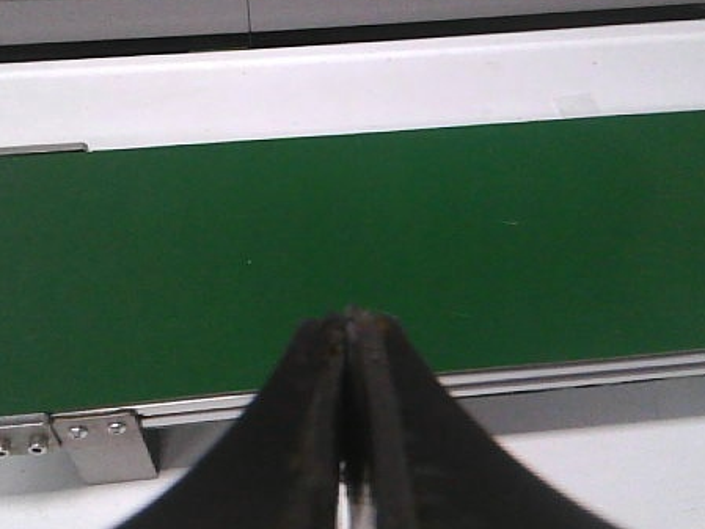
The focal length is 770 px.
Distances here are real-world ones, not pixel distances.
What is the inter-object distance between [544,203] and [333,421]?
0.318 metres

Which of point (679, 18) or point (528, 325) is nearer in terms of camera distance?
point (528, 325)

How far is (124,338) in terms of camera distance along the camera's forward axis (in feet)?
1.117

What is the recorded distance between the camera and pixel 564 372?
34.1 cm

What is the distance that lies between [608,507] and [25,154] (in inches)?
13.30

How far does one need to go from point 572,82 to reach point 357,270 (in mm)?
273

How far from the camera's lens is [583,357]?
1.118ft

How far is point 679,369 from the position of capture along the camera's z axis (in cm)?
35.0

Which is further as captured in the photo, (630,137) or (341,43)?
(341,43)

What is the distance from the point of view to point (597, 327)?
0.349 metres

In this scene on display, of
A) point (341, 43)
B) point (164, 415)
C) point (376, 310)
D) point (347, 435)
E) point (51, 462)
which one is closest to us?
point (347, 435)

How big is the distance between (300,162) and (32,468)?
19.7 cm

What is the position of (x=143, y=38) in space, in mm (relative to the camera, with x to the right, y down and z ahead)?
(-153, -165, 550)

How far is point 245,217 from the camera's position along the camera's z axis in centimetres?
38.2

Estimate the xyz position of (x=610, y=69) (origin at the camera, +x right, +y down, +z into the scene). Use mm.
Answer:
(187, -142, 555)

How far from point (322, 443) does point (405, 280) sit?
27.8cm

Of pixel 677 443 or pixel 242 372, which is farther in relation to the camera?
pixel 677 443

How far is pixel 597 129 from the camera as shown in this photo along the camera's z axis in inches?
16.67

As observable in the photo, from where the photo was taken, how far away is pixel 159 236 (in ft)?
1.225

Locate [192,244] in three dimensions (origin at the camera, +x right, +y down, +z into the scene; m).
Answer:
(-0.077, -0.010, 0.372)

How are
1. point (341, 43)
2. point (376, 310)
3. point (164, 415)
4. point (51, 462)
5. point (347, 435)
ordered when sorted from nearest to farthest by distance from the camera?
point (347, 435)
point (164, 415)
point (376, 310)
point (51, 462)
point (341, 43)

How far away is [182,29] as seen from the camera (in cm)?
54.6

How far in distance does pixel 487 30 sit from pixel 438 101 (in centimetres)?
9.1
